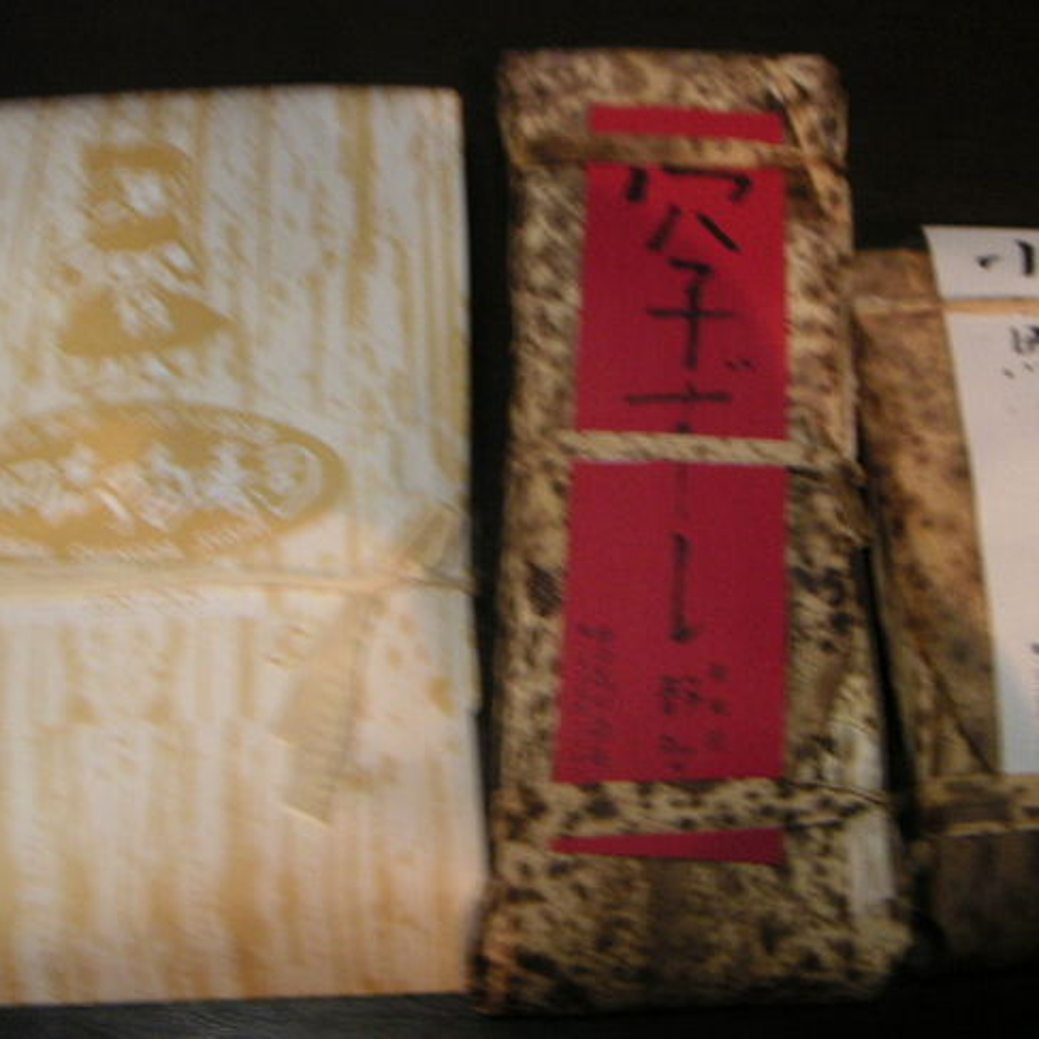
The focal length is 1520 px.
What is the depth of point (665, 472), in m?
0.331
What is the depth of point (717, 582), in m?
0.331
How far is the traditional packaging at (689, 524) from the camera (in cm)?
35.2
